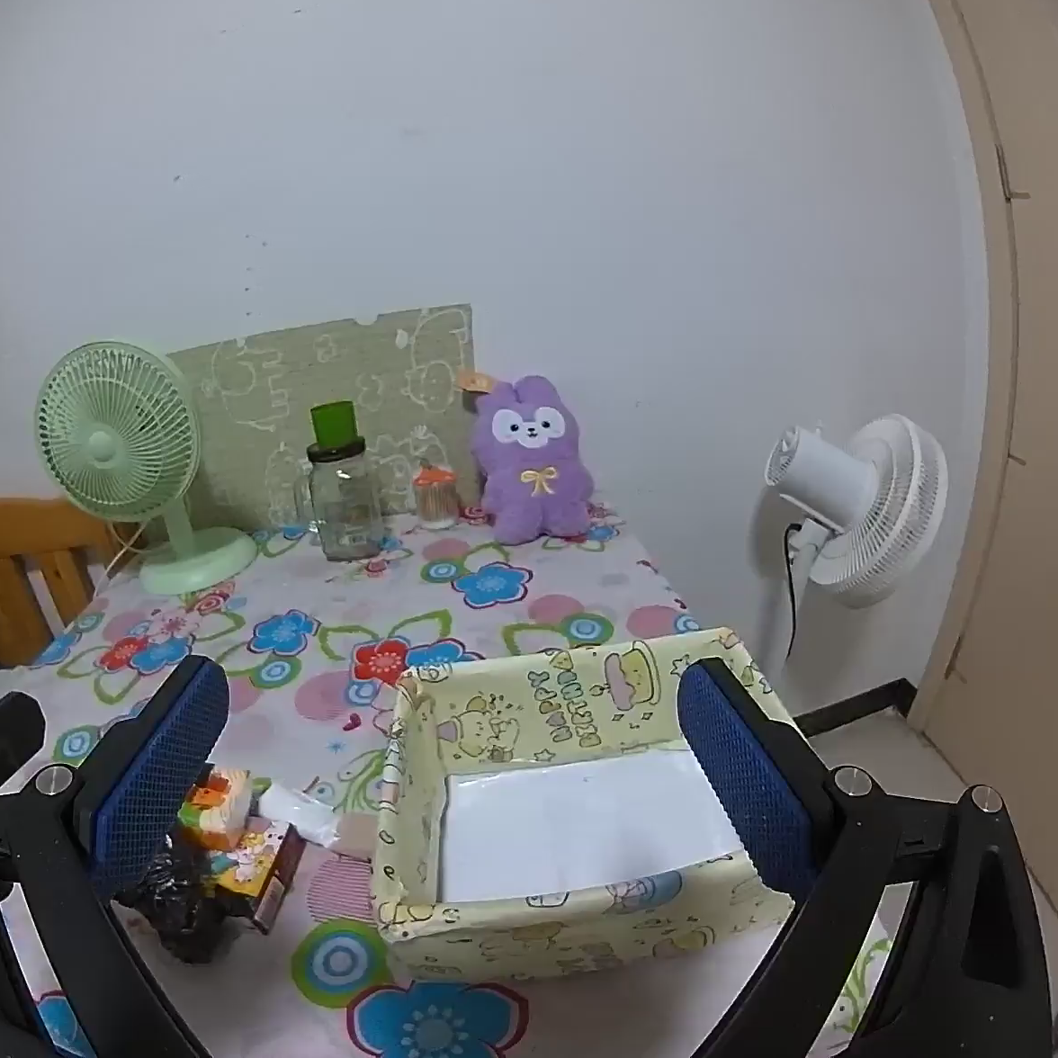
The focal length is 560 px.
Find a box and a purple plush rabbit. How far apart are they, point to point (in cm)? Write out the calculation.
Box: pixel (593, 706), depth ≈ 29.9 cm
Purple plush rabbit: pixel (528, 438), depth ≈ 65.6 cm
Gap across the image ≈ 19.6 cm
Depth gap = 65.6 − 29.9 = 35.7 cm
Total distance = √(gap across the image² + depth gap²) = √(19.6² + 35.7²) = 40.7 cm
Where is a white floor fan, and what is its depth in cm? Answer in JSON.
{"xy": [873, 499], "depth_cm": 59.1}
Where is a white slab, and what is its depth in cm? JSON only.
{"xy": [578, 824], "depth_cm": 27.5}
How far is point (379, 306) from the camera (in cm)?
69.6
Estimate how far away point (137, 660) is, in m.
0.493
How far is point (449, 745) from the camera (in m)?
0.308
